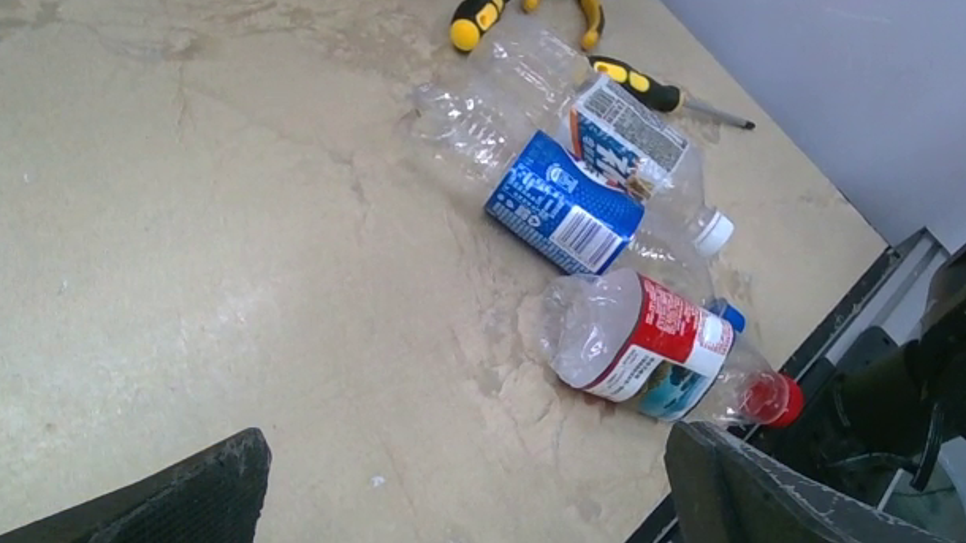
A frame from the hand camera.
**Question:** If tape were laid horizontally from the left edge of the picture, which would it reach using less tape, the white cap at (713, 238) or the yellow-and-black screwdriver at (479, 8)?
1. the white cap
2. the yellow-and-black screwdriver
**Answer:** 2.

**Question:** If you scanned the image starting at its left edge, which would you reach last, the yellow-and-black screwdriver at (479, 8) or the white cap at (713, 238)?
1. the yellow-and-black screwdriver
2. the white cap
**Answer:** 2.

